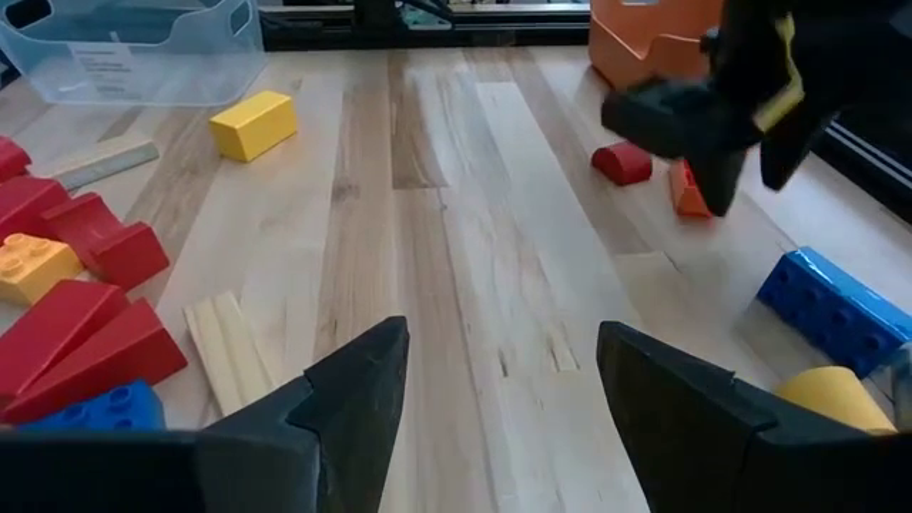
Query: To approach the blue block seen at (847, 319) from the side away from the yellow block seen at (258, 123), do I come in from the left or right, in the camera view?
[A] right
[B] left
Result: A
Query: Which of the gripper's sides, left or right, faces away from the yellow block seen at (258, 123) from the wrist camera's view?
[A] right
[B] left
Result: A
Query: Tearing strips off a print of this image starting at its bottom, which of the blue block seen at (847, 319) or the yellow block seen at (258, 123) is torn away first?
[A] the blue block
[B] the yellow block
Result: A
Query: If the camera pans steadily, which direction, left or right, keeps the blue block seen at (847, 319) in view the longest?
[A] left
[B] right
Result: B
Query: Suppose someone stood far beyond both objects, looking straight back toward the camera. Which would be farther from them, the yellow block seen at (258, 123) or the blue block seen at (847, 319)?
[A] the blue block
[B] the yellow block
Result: A
